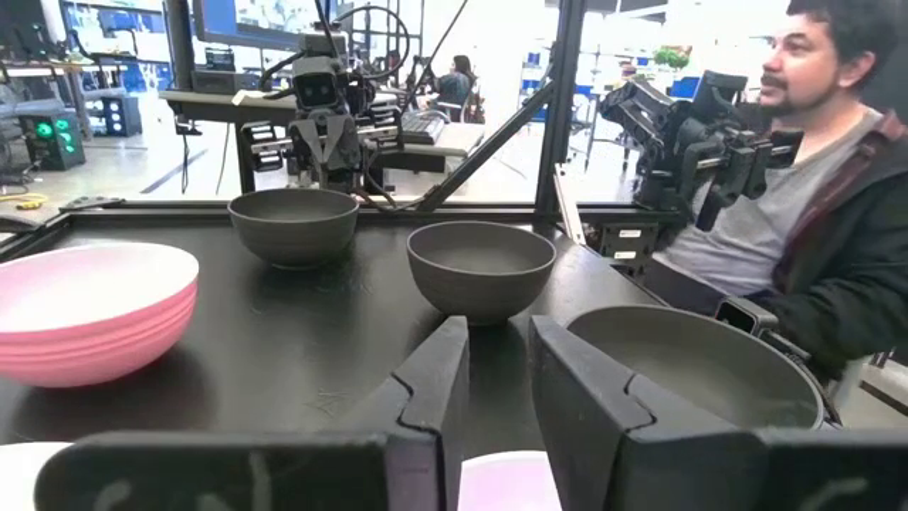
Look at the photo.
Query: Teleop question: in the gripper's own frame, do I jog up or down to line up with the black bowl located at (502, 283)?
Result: down
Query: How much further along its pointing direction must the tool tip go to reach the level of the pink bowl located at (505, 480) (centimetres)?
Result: 6.7
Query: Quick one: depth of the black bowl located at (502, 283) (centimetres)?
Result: 39.0
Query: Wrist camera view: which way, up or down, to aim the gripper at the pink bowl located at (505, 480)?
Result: down
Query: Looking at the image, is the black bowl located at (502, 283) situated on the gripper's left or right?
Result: right
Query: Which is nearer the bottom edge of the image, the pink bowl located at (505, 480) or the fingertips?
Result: the pink bowl located at (505, 480)
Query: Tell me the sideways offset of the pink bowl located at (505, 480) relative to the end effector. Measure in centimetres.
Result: right: 1.2
